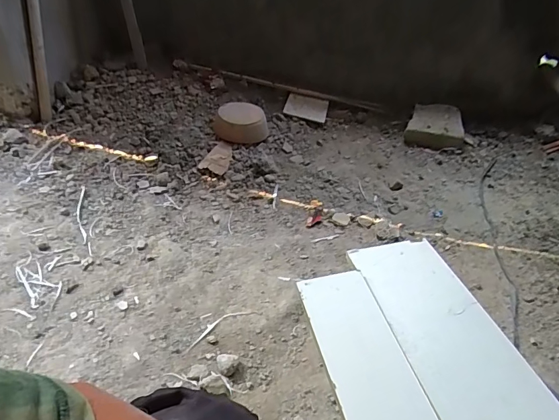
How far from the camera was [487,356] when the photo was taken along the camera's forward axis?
0.49 metres

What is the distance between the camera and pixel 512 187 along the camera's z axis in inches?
54.06

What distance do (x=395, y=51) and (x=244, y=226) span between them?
3.324ft

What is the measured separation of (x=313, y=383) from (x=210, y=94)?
110.7cm

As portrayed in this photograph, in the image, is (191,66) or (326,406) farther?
(191,66)

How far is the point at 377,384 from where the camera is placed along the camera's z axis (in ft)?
1.61

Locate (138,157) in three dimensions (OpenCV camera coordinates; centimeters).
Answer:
(-43.6, -16.2, 126.6)

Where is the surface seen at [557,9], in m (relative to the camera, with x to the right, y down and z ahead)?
(0.975, -0.702, 1.438)

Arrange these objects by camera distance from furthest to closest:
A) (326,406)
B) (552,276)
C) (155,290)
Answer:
1. (552,276)
2. (155,290)
3. (326,406)

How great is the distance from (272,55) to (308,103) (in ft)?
0.82

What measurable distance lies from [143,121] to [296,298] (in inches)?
31.90

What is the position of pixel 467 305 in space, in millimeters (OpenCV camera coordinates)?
(254, 129, 556)

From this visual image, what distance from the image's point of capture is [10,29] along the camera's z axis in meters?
1.21

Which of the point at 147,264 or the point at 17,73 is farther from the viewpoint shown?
the point at 17,73

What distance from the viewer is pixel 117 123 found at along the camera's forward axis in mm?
1343

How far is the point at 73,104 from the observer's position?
1.36 metres

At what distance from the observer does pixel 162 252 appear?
103.5 centimetres

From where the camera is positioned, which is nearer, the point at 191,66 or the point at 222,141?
the point at 222,141

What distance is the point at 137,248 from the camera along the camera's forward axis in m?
1.04

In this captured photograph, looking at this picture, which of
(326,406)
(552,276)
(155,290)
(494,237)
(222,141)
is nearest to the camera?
(326,406)

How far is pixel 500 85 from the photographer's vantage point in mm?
1616

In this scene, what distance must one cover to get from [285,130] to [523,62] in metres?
0.95

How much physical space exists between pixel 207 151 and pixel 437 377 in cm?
100.7
